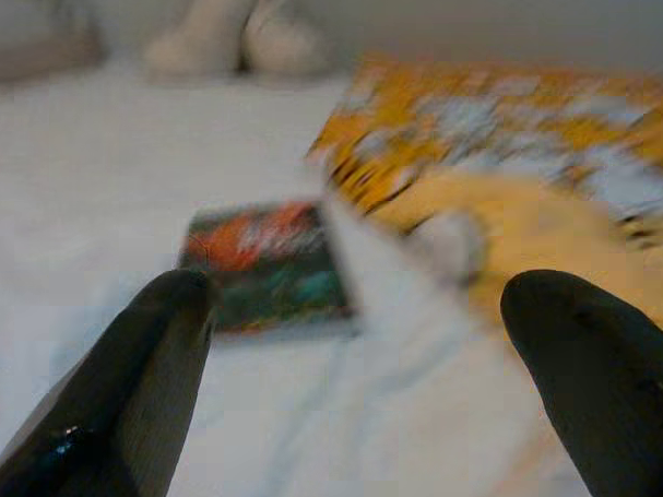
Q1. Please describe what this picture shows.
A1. The picture is a blurry view between two dark gripper fingers of a whitish surface, on which there are a small dark rectangular item with red-orange and green areas and a larger yellow-orange patterned item, with pale objects in the background.

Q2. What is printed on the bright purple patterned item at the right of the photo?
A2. The patterned item at the right is not purple; it is mainly yellow-orange with greyish-white patches.

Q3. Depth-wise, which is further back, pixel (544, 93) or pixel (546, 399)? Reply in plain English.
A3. Pixel (544, 93) is further.

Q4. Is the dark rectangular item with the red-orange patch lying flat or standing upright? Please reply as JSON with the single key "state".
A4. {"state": "lying flat"}

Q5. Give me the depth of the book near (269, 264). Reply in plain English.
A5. Around 15.2 in.

